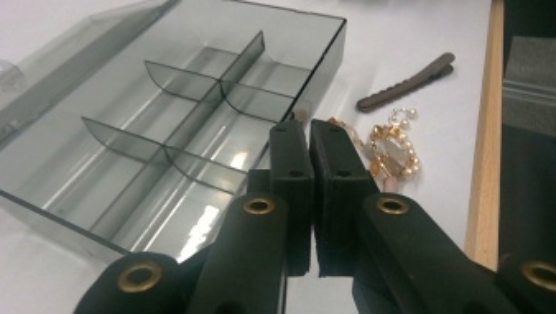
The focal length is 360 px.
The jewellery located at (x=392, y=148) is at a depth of 20.6 cm.
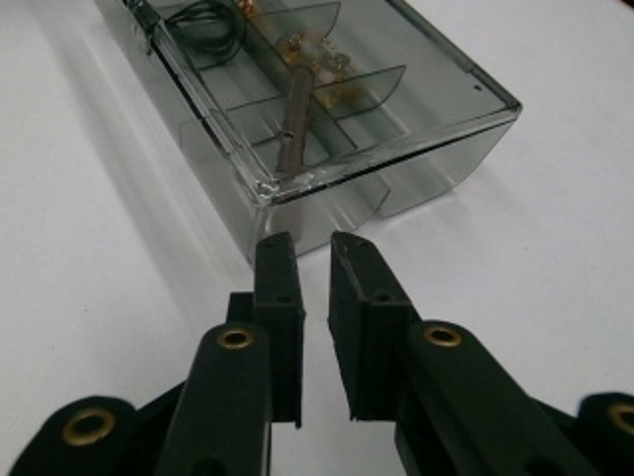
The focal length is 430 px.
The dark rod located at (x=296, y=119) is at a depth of 18.3 cm.
